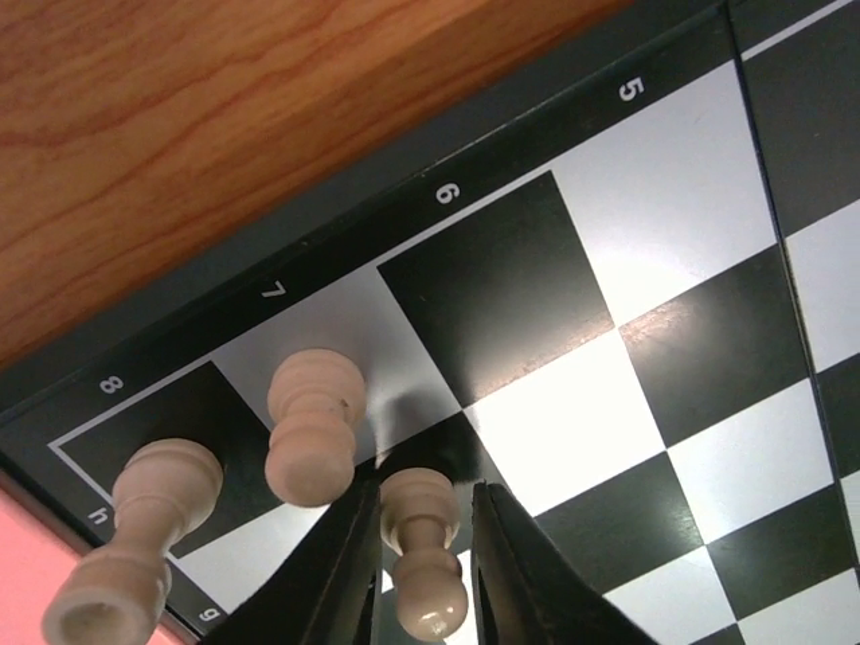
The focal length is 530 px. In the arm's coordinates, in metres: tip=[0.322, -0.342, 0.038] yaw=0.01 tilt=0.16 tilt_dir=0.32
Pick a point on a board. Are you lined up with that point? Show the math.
Board: pixel (595, 315)
Spot straight below the gripper: (429, 514)
Error right in the picture ≈ 0.031 m
Error up in the picture ≈ 0.035 m
Picture right, in the arm's axes = (cos(yaw), sin(yaw)) = (cos(0.01), sin(0.01)) = (1.000, 0.010)
Picture up, in the arm's axes = (-sin(yaw), cos(yaw)) = (-0.010, 1.000)
Move = error right * picture right + error up * picture up = 0.031 * (1.000, 0.010) + 0.035 * (-0.010, 1.000) = (0.031, 0.035) m
Target = tip + move = (0.322, -0.342) + (0.031, 0.035) = (0.353, -0.307) m
Distance to move = sqrt(0.031^2 + 0.035^2) = 0.047 m
Lined up (within 0.02 m)? 0.047 >= 0.02, so no
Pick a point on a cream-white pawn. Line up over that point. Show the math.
Cream-white pawn: pixel (112, 598)
Spot straight below the gripper: (429, 514)
Error right in the picture ≈ -0.044 m
Error up in the picture ≈ 0.012 m (measured parallel to the ground, though from here the point appears below the landing spot)
Picture right, in the arm's axes = (cos(yaw), sin(yaw)) = (cos(0.01), sin(0.01)) = (1.000, 0.010)
Picture up, in the arm's axes = (-sin(yaw), cos(yaw)) = (-0.010, 1.000)
Move = error right * picture right + error up * picture up = -0.044 * (1.000, 0.010) + 0.012 * (-0.010, 1.000) = (-0.044, 0.012) m
Target = tip + move = (0.322, -0.342) + (-0.044, 0.012) = (0.278, -0.330) m
Distance to move = sqrt((-0.044)^2 + 0.012^2) = 0.046 m
Already lined up (within 0.02 m)? 0.046 >= 0.02, so no
